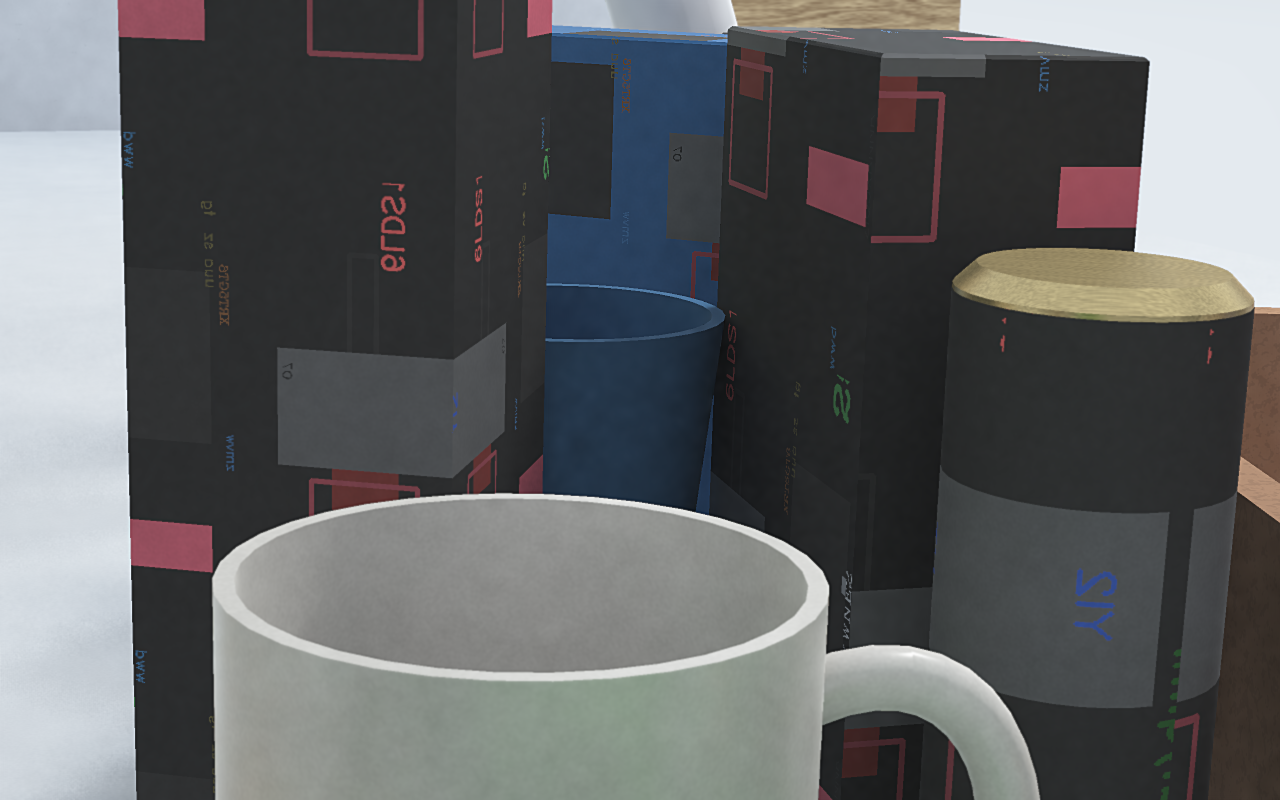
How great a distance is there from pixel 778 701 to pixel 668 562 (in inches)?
2.46

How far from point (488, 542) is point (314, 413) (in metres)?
0.056

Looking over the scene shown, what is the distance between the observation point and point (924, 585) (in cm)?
43.1

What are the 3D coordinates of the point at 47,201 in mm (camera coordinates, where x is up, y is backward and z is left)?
(131, -1399, 391)

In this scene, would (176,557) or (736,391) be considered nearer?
(176,557)

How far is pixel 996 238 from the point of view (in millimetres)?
418

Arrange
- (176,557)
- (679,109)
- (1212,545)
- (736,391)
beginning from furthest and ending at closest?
(679,109) → (736,391) → (176,557) → (1212,545)

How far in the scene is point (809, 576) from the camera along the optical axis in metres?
0.311

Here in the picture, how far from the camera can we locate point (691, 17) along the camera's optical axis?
0.723 meters

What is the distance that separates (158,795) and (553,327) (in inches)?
6.67

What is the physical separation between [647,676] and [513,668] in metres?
0.089

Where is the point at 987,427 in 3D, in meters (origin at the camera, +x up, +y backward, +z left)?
(-0.005, -0.370, -0.061)

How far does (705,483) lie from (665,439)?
3.82 inches

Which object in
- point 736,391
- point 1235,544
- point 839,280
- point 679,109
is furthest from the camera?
point 679,109

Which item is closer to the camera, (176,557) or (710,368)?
(176,557)

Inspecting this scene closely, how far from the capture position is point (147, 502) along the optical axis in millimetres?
398

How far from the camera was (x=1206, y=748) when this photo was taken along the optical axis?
1.260 feet

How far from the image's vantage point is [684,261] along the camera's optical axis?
56.3 cm

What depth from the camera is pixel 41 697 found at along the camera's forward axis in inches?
20.68

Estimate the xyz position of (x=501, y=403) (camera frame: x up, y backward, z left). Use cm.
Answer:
(-0.1, -41.8, 2.7)

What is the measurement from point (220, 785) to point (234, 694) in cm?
1.8

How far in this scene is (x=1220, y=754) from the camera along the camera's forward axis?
1.539 ft
